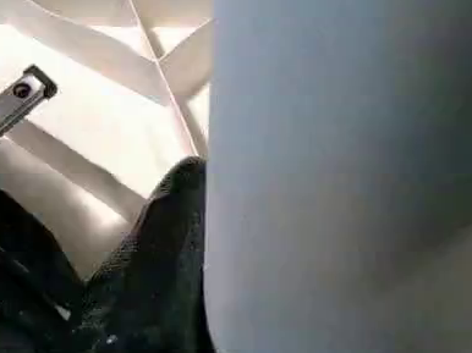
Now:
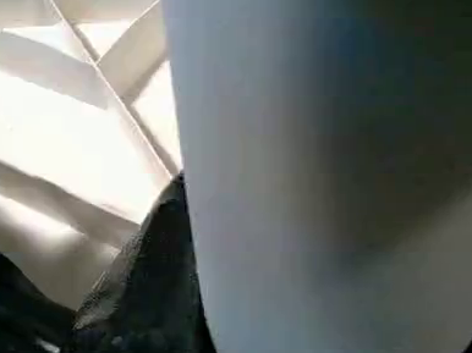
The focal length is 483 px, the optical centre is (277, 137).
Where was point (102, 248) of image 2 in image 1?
hidden
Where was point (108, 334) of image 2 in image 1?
on the gripper
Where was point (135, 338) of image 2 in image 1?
on the gripper
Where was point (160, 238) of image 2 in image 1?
on the gripper
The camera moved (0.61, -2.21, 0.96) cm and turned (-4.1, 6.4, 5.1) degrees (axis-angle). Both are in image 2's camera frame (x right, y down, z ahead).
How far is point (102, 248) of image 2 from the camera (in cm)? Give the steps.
Match in image 1: hidden, so can't triangulate
Depth by eye ~ 22.5 cm
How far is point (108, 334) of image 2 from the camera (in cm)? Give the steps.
Match in image 1: it moves with the camera, so can't triangulate
Depth by eye ~ 6.0 cm
